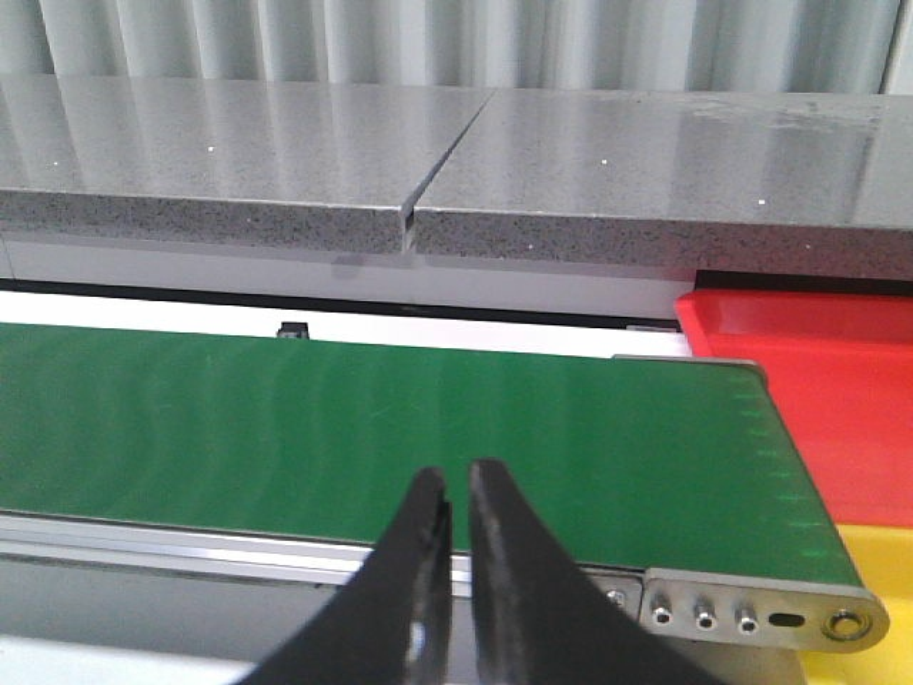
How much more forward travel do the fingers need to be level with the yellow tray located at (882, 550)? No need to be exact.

17 cm

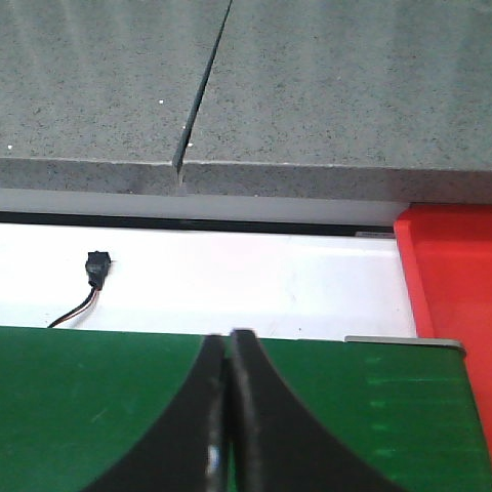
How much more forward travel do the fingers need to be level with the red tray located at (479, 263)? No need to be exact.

35 cm

